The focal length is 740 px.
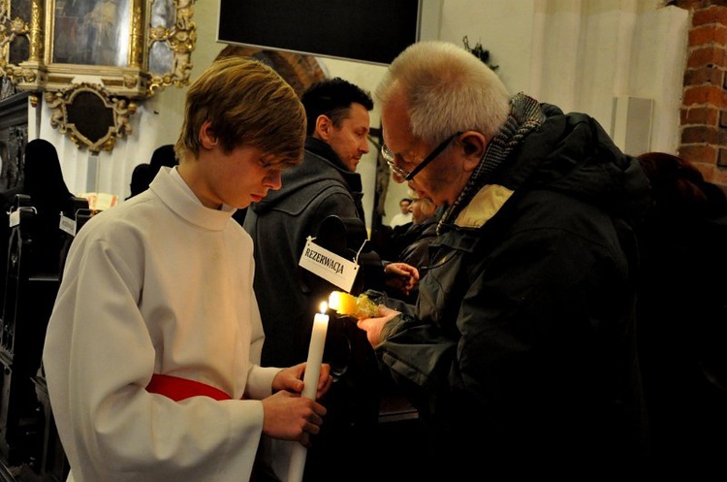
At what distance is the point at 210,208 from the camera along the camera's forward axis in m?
1.60

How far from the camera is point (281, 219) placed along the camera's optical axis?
2.59 m

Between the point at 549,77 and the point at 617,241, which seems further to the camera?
the point at 549,77

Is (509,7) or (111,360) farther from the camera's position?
(509,7)

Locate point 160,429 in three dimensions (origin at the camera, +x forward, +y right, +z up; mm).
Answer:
(1370, -377, -349)

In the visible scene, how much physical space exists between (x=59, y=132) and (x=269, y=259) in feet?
21.2

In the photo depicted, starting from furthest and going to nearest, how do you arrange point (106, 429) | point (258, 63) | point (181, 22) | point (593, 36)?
point (181, 22) > point (593, 36) > point (258, 63) > point (106, 429)

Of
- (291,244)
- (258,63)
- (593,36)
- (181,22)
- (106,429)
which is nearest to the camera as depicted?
(106,429)

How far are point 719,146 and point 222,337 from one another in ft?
10.2

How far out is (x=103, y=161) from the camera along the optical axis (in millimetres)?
8195

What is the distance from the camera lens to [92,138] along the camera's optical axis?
8047mm

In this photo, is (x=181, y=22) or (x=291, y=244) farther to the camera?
(x=181, y=22)

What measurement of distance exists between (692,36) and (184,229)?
126 inches

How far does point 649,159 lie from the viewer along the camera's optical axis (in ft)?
6.04

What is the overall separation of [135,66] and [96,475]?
7.03m

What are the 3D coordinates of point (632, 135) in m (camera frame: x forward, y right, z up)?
(3.83, 1.40, 0.55)

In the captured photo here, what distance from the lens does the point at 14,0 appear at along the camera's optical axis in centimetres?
812

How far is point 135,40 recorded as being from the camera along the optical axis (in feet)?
25.5

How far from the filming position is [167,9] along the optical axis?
780 centimetres

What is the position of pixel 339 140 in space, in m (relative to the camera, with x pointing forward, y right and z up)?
(2.90, -0.09, 0.40)

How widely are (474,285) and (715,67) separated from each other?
2.98 meters

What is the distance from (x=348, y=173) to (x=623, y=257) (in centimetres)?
154

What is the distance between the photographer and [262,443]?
176cm
